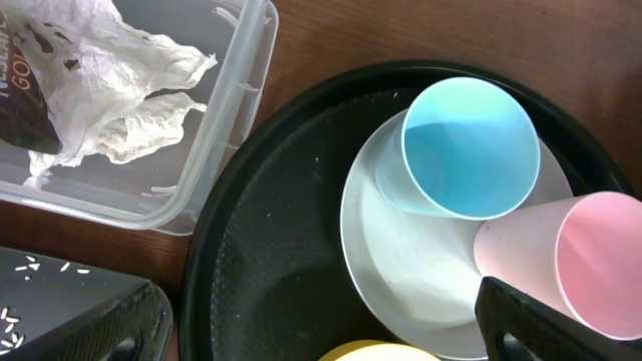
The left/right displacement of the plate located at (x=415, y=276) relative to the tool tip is 7.1 cm right.
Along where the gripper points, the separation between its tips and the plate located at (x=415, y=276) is 11.7 cm.
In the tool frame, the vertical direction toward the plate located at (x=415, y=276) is down.
